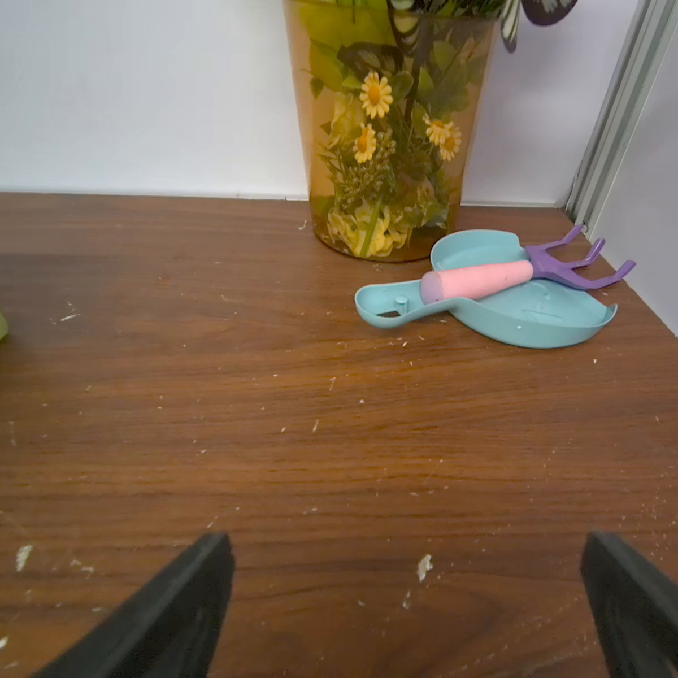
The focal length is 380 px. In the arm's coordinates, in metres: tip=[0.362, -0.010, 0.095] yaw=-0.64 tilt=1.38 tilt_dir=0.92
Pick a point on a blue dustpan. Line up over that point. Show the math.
Blue dustpan: pixel (554, 326)
Spot straight below the gripper: (399, 665)
Offset right in the image ≈ 0.108 m
Offset up in the image ≈ 0.174 m
Image right, in the arm's axes = (cos(yaw), sin(yaw)) = (cos(-0.64), sin(-0.64)) = (0.802, -0.597)
Image up, in the arm's axes = (-sin(yaw), cos(yaw)) = (0.597, 0.802)
Move = offset right × image right + offset up × image up = 0.108 × (0.802, -0.597) + 0.174 × (0.597, 0.802) = (0.190, 0.075) m
New position = tip + move = (0.362, -0.010) + (0.190, 0.075) = (0.552, 0.065) m
Distance to move = √(0.190² + 0.075²) = 0.204 m
Lined up already (within 0.02 m)? 0.204 ≥ 0.02, so no
